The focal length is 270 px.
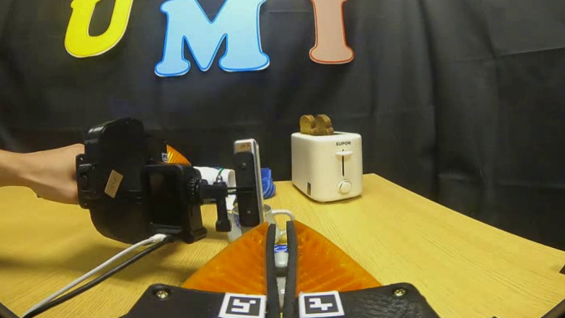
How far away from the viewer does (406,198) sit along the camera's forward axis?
0.513 m

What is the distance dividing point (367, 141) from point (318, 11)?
503 millimetres

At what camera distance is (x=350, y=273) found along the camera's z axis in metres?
0.095

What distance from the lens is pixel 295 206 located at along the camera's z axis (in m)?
0.557

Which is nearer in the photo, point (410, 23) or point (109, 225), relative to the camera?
point (109, 225)

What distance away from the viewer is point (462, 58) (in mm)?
520

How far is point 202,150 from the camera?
29.83 inches

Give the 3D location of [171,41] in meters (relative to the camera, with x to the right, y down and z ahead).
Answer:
(-0.352, -0.401, 0.671)

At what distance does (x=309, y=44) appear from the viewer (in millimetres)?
720

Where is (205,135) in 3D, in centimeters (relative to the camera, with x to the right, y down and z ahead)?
(-23.1, -7.5, 74.7)

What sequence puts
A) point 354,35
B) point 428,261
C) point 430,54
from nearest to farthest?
point 428,261 < point 430,54 < point 354,35

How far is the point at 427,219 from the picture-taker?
0.388 meters

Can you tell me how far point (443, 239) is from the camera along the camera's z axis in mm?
308

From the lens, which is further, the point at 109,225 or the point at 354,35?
the point at 354,35

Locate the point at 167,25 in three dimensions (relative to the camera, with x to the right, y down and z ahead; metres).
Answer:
(-0.376, -0.470, 0.662)

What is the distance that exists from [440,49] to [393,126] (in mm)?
307

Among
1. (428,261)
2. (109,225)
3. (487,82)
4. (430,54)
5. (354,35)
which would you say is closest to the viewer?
(109,225)

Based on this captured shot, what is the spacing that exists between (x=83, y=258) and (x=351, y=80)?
32.85 inches

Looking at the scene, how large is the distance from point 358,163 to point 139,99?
666 mm

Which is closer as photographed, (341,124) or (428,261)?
(428,261)

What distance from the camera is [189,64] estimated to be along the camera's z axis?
69.2cm

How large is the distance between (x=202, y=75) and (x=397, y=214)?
26.04 inches

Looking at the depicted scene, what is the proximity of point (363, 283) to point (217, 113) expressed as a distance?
0.714 meters
